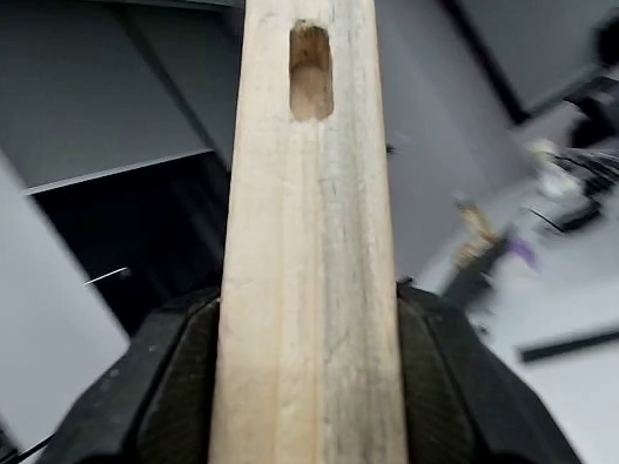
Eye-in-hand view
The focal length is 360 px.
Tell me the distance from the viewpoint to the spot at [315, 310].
Looks like 3.0 in.
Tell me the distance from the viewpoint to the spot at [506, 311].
Looks like 28.0 in.
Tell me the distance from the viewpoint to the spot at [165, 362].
Looks like 2.4 in.
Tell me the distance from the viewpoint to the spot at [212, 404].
Looks like 2.8 in.
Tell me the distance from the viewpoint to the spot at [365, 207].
Looks like 3.4 in.
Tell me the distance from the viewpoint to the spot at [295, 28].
Looks like 4.2 in.
